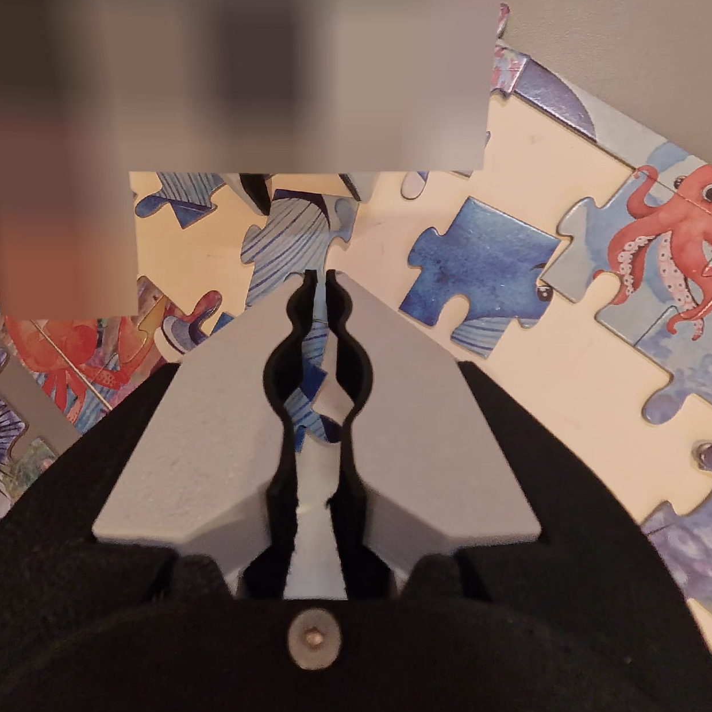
How far away from the viewer does the point at x=703, y=63 sit? 154 millimetres
Is the point at x=626, y=255 nearer the camera than the point at x=652, y=707, or is it the reverse? The point at x=652, y=707
What depth would a depth sensor at the camera report for the point at x=370, y=695? 49 millimetres
How far into the scene is the point at x=4, y=624, counting from the camera? 53 millimetres
